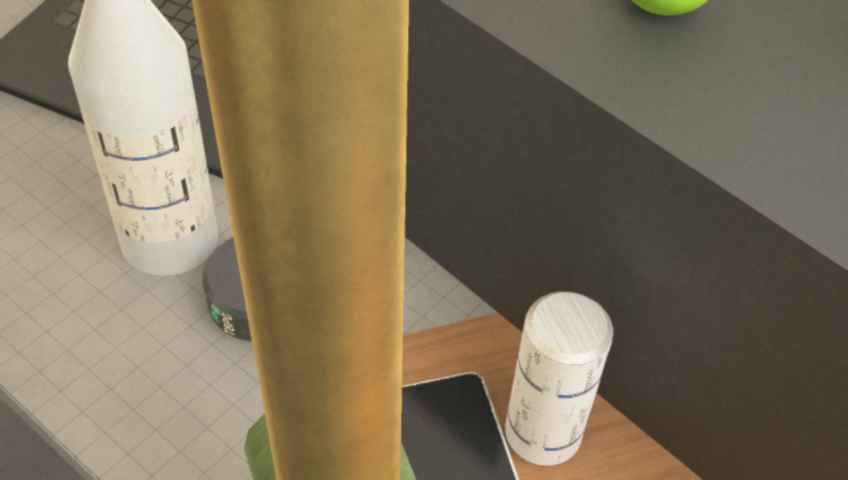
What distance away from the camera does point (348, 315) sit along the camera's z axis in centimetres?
38.8

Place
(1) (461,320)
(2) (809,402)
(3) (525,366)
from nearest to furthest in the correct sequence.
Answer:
(2) (809,402), (3) (525,366), (1) (461,320)

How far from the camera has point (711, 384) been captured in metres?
0.660

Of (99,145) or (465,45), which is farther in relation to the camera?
(99,145)

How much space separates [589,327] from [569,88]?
14.3 centimetres

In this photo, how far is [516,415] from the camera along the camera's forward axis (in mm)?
699

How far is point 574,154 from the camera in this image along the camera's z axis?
63.7 centimetres

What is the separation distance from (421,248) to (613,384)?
0.629 feet

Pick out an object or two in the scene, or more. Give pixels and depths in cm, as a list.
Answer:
- can [557,376]: 63.8 cm

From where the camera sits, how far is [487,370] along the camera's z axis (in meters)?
0.775

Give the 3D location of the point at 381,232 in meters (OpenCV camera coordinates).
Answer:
(-0.015, -0.003, 0.364)

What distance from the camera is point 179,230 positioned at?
0.787m

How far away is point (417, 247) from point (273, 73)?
555mm

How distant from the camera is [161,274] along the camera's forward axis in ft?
2.688

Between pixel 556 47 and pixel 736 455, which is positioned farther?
pixel 736 455

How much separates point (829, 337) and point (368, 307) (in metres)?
0.292

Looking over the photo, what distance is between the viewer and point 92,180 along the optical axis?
0.880 meters

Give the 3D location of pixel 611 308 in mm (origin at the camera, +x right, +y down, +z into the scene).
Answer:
(122, 45, 695)
